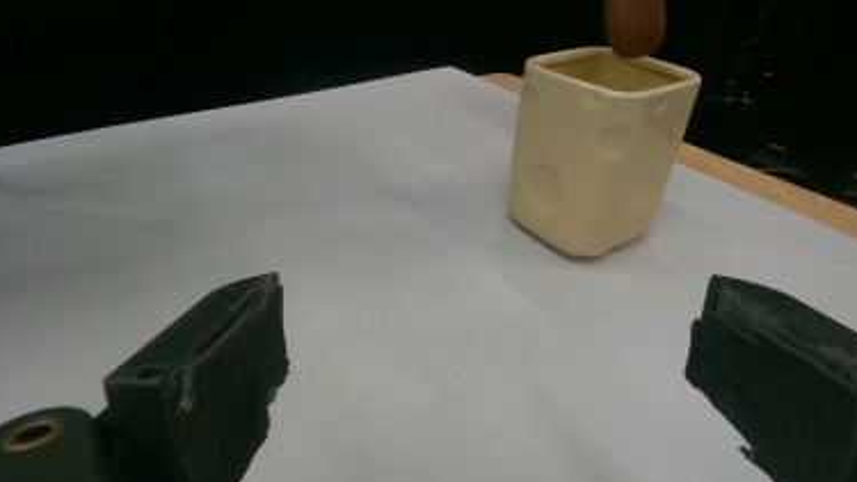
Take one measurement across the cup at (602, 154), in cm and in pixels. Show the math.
Physical size ≈ 9.8 cm
Edges: (517, 133), (670, 171)
Size in the image = √((670 − 517)² + (171 − 133)²) = 158 px
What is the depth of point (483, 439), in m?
0.217
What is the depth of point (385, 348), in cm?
25.7
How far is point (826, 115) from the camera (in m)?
1.547
